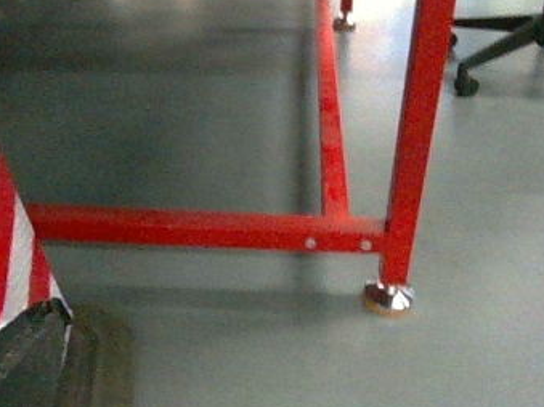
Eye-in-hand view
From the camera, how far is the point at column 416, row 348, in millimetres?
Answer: 948
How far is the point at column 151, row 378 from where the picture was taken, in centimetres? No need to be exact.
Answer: 89
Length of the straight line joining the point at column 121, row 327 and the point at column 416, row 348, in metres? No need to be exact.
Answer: 0.43
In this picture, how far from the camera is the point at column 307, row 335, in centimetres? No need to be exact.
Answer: 96
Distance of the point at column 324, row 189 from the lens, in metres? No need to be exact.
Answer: 1.04
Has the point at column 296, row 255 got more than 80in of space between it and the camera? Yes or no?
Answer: No.
